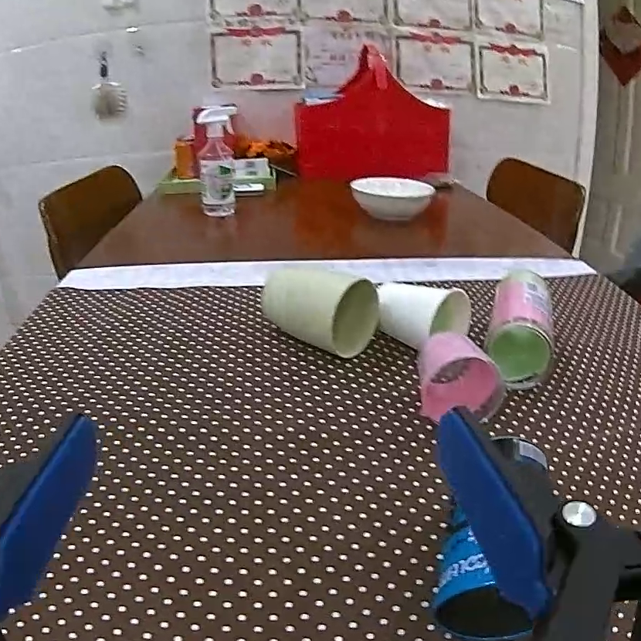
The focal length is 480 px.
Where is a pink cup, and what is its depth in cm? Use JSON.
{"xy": [455, 371], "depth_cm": 35.2}
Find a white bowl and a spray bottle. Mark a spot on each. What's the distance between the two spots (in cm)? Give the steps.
White bowl: pixel (386, 197), depth ≈ 86.7 cm
Spray bottle: pixel (215, 159), depth ≈ 92.8 cm
Offset across the image ≈ 34.0 cm
Depth offset = 92.8 − 86.7 = 6.1 cm
Straight-line distance = √(offset across the image² + depth offset²) = √(34.0² + 6.1²) = 34.5 cm
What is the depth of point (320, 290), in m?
0.452
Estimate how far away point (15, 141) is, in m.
1.389
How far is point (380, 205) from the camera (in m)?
0.880
